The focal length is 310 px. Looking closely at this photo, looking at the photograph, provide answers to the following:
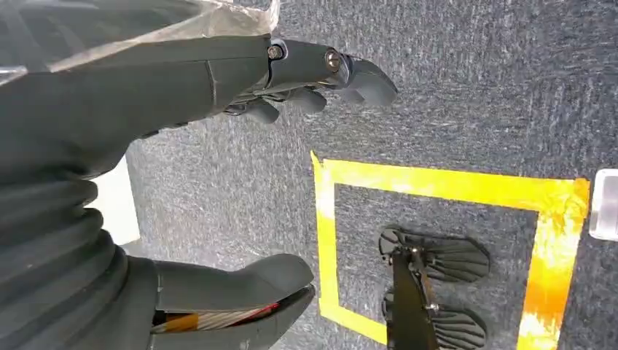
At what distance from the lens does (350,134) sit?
2.522ft

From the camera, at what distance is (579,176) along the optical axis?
1.700 ft

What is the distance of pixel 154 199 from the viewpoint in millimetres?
1530

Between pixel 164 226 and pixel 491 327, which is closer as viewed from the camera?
pixel 491 327

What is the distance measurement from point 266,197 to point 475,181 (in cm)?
62.4

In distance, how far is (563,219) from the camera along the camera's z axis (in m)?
0.545

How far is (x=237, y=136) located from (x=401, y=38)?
60.5cm

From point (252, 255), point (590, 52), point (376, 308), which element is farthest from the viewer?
point (252, 255)

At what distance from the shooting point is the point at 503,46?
1.763 ft

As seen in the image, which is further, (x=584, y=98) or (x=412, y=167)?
(x=412, y=167)

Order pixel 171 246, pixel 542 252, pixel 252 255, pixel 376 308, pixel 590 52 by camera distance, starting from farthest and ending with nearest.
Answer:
pixel 171 246 → pixel 252 255 → pixel 376 308 → pixel 542 252 → pixel 590 52

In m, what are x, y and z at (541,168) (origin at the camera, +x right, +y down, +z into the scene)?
(0.401, -0.014, 0.547)

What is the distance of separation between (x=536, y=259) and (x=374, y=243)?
0.345 m

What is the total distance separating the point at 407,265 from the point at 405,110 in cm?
32.7

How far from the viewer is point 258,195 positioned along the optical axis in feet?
3.412

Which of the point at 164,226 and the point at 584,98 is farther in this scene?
the point at 164,226

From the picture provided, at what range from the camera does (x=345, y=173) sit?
80.5cm

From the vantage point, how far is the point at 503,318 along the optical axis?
64.8 cm

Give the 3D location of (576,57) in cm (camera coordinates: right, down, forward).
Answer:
(41.2, -18.8, 48.5)

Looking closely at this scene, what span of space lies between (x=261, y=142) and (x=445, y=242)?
1.944 ft

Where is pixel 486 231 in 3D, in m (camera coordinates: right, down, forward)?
(0.348, 0.111, 0.628)

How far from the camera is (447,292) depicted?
0.706m

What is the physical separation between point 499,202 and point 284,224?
24.01 inches
